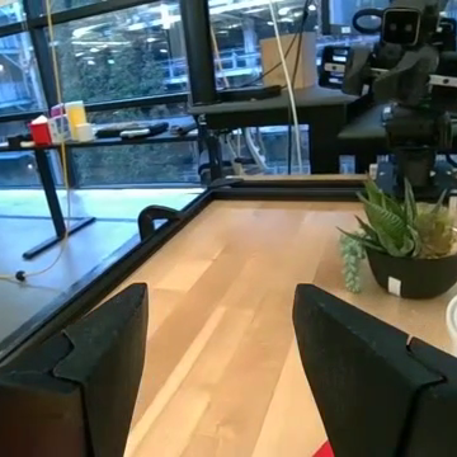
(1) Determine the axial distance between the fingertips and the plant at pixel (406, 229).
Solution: about 10.6 in
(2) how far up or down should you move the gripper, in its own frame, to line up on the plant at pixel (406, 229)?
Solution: down 2.9 in
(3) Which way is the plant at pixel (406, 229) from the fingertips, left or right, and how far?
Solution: right 7.8 in
